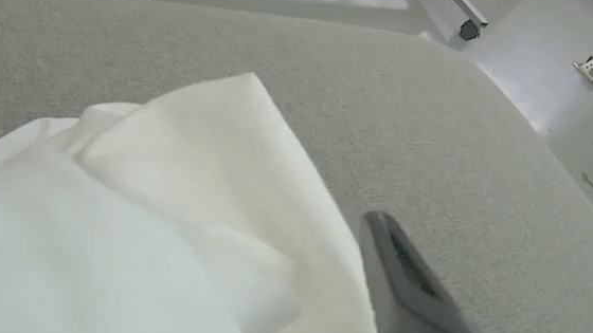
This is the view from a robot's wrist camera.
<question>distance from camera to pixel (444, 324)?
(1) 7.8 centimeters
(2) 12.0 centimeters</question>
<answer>1</answer>
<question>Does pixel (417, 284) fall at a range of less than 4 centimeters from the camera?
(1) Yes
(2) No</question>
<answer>2</answer>
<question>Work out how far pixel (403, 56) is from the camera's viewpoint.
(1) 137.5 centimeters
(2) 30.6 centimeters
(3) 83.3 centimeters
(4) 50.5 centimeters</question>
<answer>4</answer>
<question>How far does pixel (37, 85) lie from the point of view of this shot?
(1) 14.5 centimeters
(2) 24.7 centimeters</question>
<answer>2</answer>
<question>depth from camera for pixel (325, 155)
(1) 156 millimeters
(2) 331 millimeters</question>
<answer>2</answer>
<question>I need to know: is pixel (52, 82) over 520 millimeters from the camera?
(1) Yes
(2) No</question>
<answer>2</answer>
